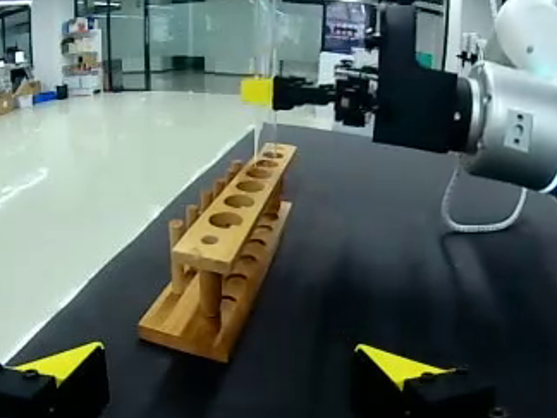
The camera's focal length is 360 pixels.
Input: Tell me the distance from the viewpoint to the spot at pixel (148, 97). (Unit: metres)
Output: Somewhere near 5.480 m.
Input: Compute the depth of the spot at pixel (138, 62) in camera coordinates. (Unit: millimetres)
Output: Maybe 6121 mm.
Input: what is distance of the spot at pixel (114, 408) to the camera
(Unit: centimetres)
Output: It's 18.4 cm away.
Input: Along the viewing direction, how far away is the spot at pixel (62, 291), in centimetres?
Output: 143.2 cm or so.
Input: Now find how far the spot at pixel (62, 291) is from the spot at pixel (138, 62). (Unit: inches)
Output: Around 232.1 in, point to point.
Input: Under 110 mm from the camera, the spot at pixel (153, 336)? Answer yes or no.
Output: No
